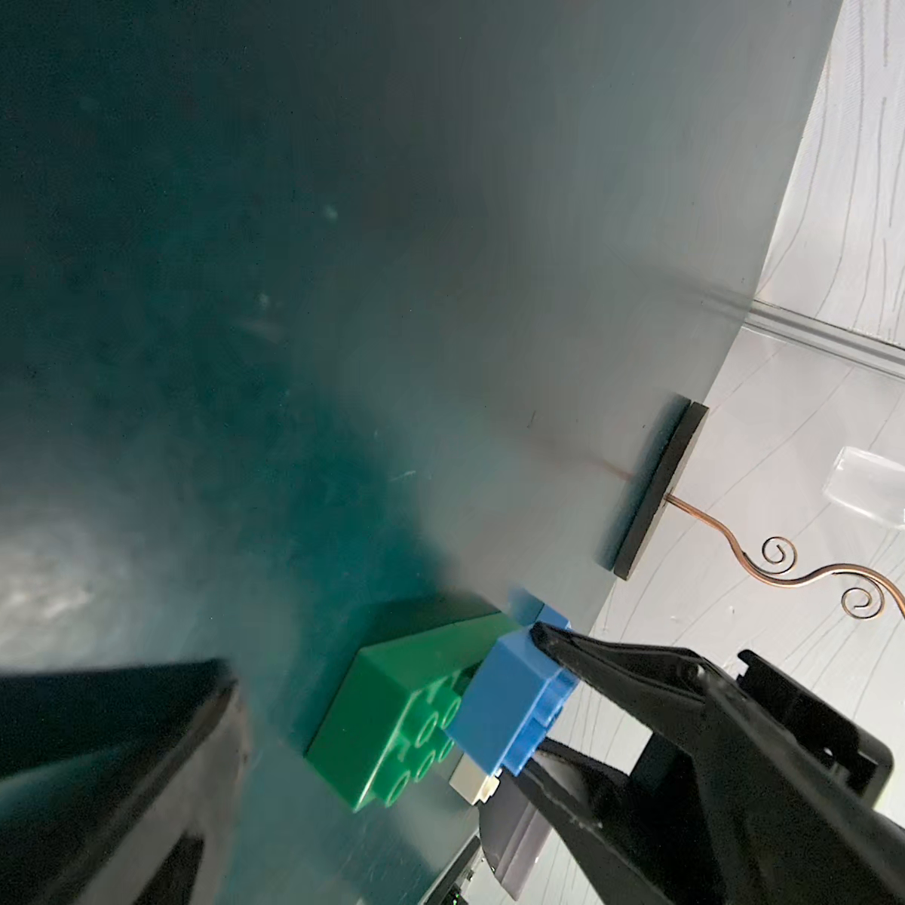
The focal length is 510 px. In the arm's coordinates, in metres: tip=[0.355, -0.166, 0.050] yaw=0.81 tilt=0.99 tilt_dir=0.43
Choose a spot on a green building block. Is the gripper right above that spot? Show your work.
Green building block: pixel (379, 743)
Spot straight below the gripper: (327, 605)
Gap right in the image: about -0.008 m, ignoring height (the point only appears right of the landing spot because of the viewpoint)
Gap up in the image: about -0.035 m
Image right, in the arm's axes = (cos(yaw), sin(yaw)) = (cos(0.81), sin(0.81)) = (0.689, 0.724)
Image up, in the arm's axes = (-sin(yaw), cos(yaw)) = (-0.724, 0.689)
Move = gap right * image right + gap up * image up = -0.008 * (0.689, 0.724) + (-0.035) * (-0.724, 0.689) = (0.020, -0.030) m
New position = tip + move = (0.355, -0.166) + (0.020, -0.030) = (0.375, -0.196) m
Distance to move = sqrt(0.020^2 + (-0.030)^2) = 0.036 m
Lined up (within 0.02 m)? 0.036 >= 0.02, so no
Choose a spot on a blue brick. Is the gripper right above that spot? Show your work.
Blue brick: pixel (519, 689)
Spot straight below the gripper: (327, 605)
Gap right in the image: about 0.027 m
Gap up in the image: about -0.050 m
Image right, in the arm's axes = (cos(yaw), sin(yaw)) = (cos(0.81), sin(0.81)) = (0.689, 0.724)
Image up, in the arm's axes = (-sin(yaw), cos(yaw)) = (-0.724, 0.689)
Move = gap right * image right + gap up * image up = 0.027 * (0.689, 0.724) + (-0.050) * (-0.724, 0.689) = (0.055, -0.015) m
New position = tip + move = (0.355, -0.166) + (0.055, -0.015) = (0.410, -0.181) m
Distance to move = sqrt(0.055^2 + (-0.015)^2) = 0.057 m
Lined up (within 0.02 m)? 0.057 >= 0.02, so no
